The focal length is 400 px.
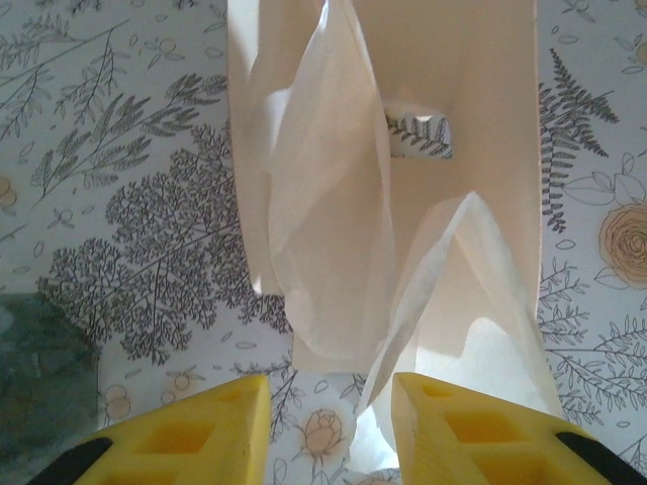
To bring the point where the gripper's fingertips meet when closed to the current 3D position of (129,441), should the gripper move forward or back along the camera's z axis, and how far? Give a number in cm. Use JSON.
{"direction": "back", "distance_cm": 3.0}

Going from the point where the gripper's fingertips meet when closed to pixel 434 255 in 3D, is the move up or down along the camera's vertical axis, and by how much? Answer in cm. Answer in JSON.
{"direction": "up", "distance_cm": 3.3}

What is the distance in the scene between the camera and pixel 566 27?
0.202 meters

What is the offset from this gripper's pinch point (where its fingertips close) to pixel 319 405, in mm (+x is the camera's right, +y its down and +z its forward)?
(-4, 38, 84)

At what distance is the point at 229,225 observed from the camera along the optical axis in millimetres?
188

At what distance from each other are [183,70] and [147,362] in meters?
0.143

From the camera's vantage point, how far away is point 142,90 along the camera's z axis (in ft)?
0.644

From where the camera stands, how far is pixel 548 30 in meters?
0.202

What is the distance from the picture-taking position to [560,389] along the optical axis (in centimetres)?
17.9

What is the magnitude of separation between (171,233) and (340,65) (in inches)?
5.37

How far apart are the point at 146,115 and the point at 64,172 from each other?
0.158 ft

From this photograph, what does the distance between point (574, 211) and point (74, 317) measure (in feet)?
0.797

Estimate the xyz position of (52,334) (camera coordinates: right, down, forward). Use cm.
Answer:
(-12.7, 4.3, 18.0)

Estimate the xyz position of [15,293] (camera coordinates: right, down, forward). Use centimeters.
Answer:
(-14.6, 2.4, 18.3)

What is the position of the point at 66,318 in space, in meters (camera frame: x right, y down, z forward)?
(-0.121, 0.036, 0.182)

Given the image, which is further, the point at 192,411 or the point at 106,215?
the point at 106,215

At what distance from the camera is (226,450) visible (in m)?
0.060

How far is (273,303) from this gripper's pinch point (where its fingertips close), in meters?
0.094

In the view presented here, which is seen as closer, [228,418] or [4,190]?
[228,418]

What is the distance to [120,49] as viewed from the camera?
199 mm

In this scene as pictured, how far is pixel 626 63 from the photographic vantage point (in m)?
0.199

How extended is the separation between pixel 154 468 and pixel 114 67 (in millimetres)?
203

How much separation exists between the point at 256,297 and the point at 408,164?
0.318 ft

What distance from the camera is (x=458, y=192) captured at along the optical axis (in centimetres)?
18.9

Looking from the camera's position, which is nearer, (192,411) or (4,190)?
(192,411)
